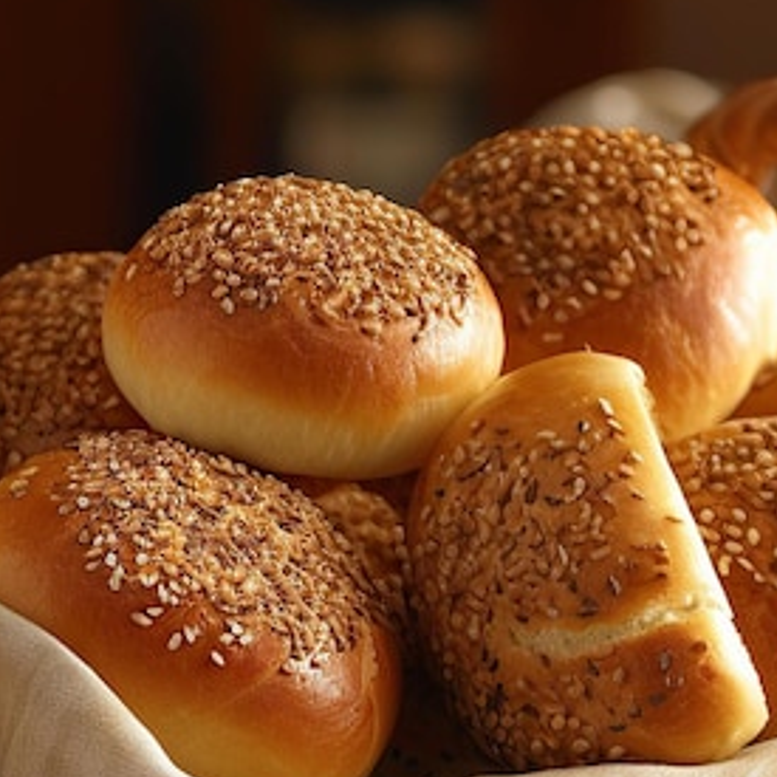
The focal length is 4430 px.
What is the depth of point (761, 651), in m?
1.009
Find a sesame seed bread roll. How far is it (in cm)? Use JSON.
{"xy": [199, 606], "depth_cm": 95.5}
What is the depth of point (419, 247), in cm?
104.3
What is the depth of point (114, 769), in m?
0.927
